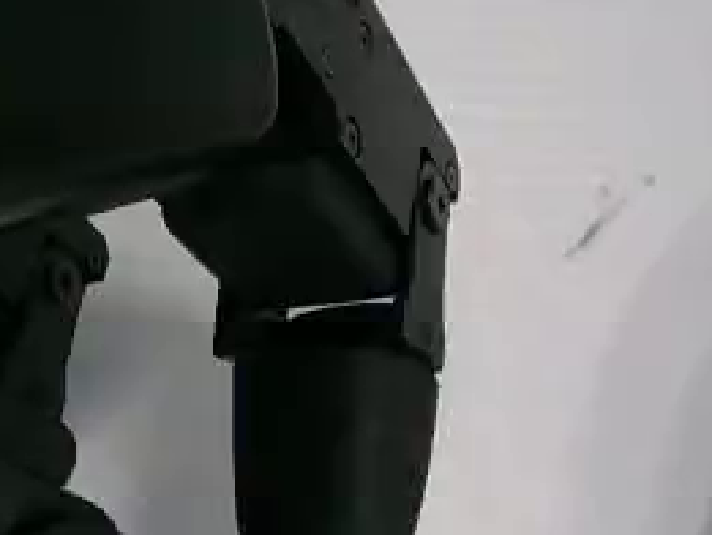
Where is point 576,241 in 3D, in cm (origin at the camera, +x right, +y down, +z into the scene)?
(4.5, -0.5, 22.7)

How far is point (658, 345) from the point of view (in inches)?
8.91

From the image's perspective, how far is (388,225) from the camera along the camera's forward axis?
130mm

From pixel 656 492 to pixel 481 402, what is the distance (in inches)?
1.64

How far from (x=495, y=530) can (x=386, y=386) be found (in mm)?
83

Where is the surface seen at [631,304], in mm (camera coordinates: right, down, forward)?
(57, 8, 227)

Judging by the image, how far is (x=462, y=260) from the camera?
0.711 ft

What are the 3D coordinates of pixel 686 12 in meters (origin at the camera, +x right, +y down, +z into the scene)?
(0.073, -0.056, 0.253)

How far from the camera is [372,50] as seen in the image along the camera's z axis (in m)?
0.129

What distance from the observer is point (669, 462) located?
219mm

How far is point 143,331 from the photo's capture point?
19.1 cm

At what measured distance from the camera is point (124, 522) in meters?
0.180

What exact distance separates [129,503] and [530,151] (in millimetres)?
110

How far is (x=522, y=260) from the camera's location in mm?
221

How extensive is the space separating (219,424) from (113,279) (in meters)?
0.032

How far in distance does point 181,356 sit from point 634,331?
0.094 m

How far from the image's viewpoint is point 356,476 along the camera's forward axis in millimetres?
129
